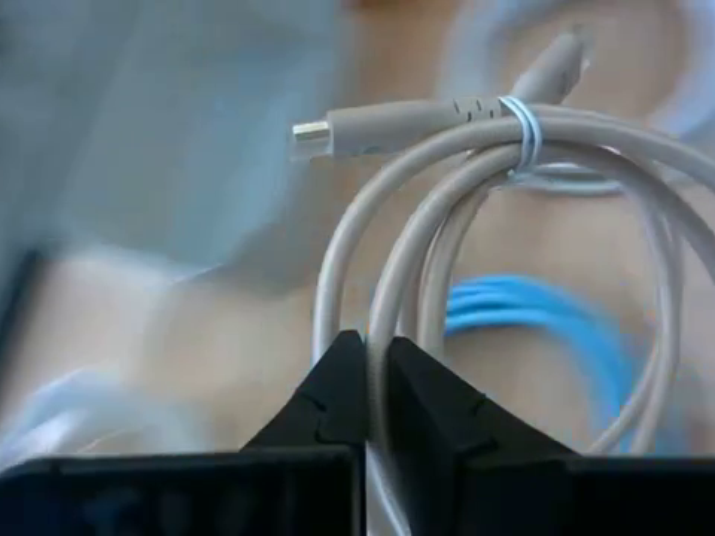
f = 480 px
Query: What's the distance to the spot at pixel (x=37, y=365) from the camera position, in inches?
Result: Roughly 13.3 in from the viewpoint.
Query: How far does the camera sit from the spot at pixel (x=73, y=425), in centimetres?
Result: Its depth is about 31.1 cm.
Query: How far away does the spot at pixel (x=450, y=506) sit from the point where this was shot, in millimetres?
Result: 62 mm, roughly.
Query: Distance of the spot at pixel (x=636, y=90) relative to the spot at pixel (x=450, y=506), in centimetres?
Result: I'd say 27.4 cm.
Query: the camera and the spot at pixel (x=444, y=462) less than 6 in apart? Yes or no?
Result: Yes.
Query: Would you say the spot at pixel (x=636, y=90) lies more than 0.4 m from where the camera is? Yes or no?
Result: No.
